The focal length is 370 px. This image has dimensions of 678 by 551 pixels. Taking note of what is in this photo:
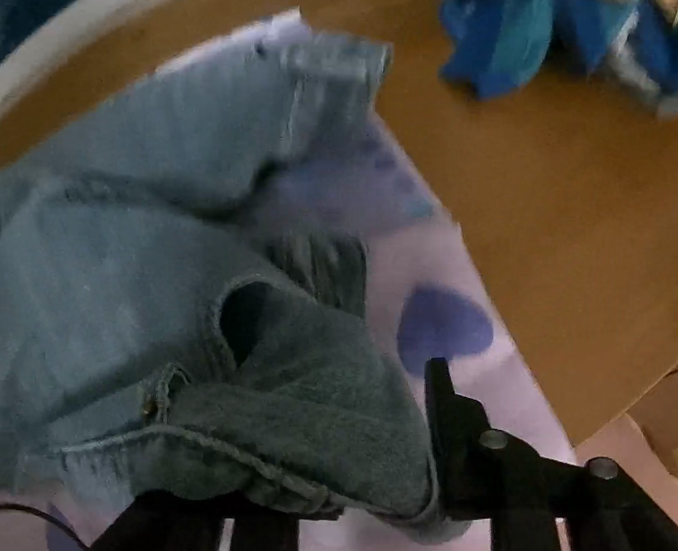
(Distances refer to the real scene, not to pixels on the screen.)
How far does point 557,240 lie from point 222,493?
0.205 metres

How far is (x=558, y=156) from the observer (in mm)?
216

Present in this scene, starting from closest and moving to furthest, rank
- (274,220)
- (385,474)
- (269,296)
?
(385,474) < (269,296) < (274,220)

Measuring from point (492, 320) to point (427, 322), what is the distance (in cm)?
3.4

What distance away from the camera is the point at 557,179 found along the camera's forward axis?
8.16 inches

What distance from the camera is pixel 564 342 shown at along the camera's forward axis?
0.530ft

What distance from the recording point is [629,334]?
156 millimetres

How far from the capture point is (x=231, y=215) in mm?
208

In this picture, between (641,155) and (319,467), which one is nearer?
(319,467)

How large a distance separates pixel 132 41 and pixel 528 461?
45.5 centimetres

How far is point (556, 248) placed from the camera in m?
0.185

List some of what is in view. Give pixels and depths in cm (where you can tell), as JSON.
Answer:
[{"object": "jeans", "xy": [103, 292]}, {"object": "wooden platform", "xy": [595, 208], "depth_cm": 19.4}]

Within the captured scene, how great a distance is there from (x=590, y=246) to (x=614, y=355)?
68 millimetres

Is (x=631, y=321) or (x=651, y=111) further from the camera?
(x=651, y=111)

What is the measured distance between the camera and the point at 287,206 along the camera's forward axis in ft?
0.670

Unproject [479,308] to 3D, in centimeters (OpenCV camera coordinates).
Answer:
(7.0, 1.7, 17.4)

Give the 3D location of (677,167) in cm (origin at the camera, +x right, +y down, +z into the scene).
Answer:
(28.3, -9.5, 20.4)

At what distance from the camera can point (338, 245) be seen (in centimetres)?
17.9
